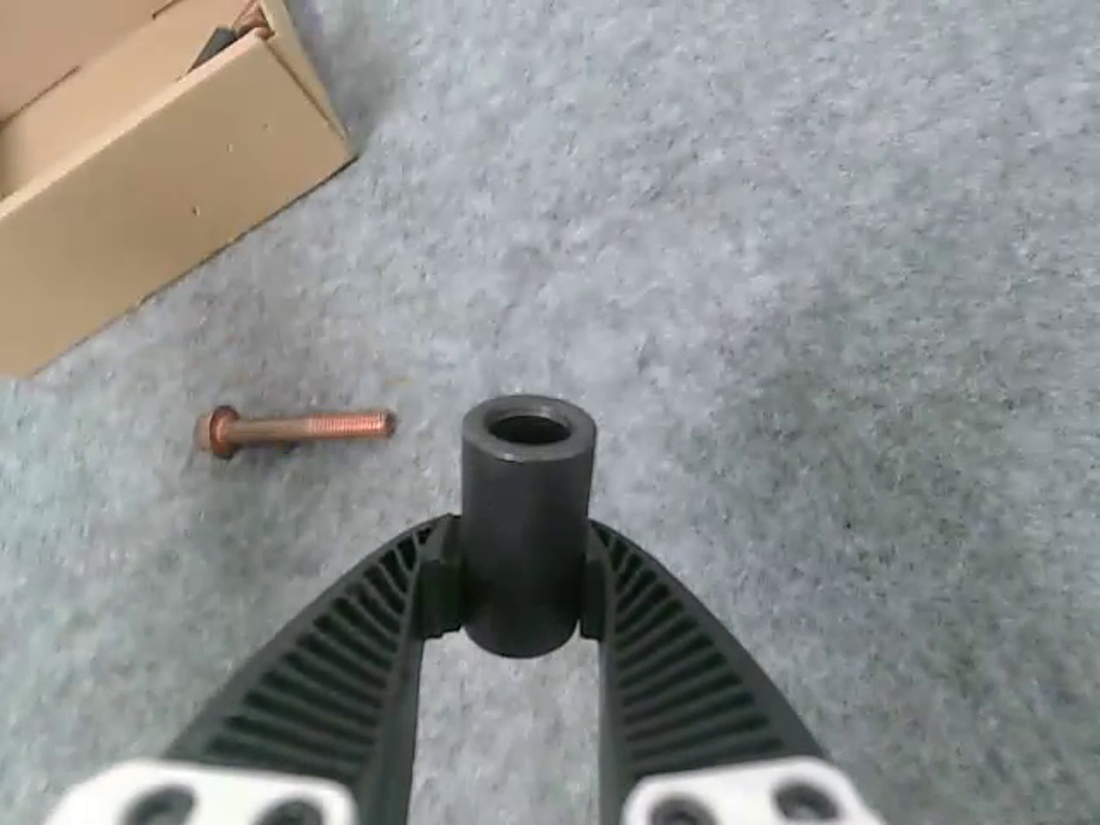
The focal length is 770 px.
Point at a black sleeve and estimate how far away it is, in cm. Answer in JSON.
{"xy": [525, 514], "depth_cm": 11.2}
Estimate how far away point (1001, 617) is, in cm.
20.4
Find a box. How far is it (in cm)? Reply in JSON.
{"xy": [155, 191], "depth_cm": 30.6}
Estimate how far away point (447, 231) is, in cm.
30.9
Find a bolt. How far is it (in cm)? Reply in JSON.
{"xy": [293, 427], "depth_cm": 28.2}
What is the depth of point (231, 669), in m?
0.26
